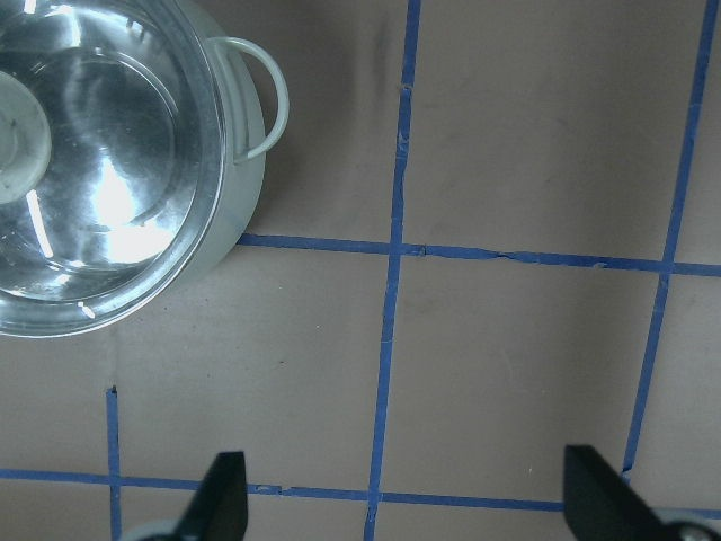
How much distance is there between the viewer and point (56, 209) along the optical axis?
0.386 meters

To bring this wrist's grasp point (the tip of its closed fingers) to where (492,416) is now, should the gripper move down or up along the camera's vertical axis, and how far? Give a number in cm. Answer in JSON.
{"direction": "down", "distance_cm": 7.6}

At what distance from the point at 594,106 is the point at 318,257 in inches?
10.18

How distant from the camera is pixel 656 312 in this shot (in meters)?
0.460

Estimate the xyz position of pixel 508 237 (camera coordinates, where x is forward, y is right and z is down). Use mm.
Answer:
(447, 124, -28)

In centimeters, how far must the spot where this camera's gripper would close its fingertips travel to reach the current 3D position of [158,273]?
21.8

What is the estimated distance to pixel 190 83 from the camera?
30.3cm

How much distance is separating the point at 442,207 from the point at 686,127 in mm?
210

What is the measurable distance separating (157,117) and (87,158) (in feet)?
0.197

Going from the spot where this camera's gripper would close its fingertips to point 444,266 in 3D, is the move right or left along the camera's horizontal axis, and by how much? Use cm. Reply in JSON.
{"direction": "right", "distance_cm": 5.9}

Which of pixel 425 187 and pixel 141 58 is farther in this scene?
pixel 425 187

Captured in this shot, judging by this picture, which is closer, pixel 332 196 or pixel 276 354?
pixel 332 196

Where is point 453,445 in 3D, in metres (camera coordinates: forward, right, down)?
(0.486, 0.084, 0.162)

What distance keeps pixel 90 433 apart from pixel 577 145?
501 mm

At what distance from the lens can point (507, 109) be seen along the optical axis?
0.426m

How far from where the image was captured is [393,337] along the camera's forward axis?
46.5 cm

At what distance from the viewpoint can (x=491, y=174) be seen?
436 mm

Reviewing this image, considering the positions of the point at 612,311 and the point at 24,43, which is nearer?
the point at 24,43

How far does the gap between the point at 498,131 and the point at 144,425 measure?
408 mm

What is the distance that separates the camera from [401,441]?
0.485 metres

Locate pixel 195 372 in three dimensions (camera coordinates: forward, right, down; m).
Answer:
(0.472, -0.151, 0.092)

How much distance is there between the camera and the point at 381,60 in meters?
0.418

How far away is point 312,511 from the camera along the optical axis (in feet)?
1.639

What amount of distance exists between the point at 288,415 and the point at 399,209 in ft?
0.698

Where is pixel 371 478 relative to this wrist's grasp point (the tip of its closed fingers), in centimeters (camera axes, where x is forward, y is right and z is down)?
(33.2, -0.4, 13.8)
